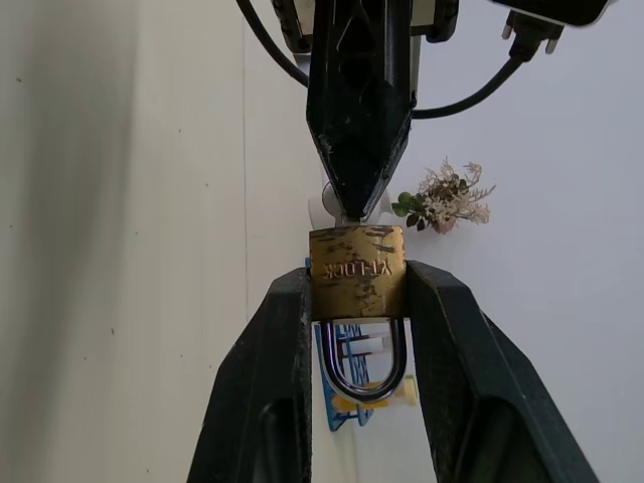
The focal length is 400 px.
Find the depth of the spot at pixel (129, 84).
235 millimetres
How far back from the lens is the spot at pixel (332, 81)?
99 millimetres
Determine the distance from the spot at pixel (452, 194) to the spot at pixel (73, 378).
648 millimetres
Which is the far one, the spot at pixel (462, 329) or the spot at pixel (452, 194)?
The spot at pixel (452, 194)
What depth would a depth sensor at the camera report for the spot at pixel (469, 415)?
61 millimetres
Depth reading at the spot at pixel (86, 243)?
183 millimetres
